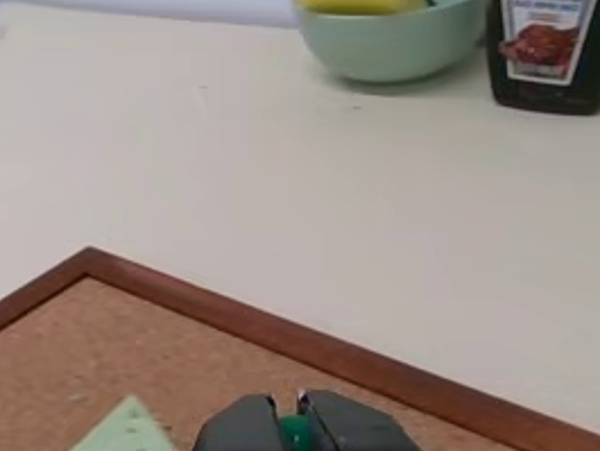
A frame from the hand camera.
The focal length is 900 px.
Camera-to-point <395, 366> range?
=> Approximately 12.8 inches.
What depth would a depth sensor at the camera report for point <161, 26>?
=> Approximately 31.5 inches.
Tell me the distance from the viewpoint to point <492, 434>.
=> Approximately 11.4 inches.
